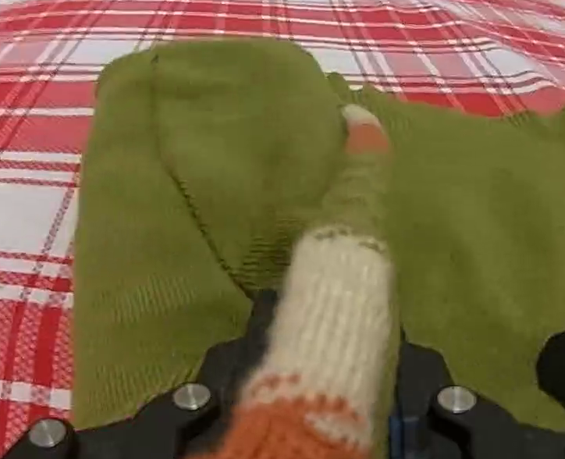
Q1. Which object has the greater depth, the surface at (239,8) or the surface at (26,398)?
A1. The surface at (239,8)

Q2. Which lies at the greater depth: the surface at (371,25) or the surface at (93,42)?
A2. The surface at (371,25)

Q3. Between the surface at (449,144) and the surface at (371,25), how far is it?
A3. 0.212 metres

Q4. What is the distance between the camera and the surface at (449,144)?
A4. 0.227 metres

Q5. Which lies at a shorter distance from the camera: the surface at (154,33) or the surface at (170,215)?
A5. The surface at (170,215)

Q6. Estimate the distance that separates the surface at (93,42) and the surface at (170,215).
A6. 0.227 metres

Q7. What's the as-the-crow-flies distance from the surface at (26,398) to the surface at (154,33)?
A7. 0.286 metres

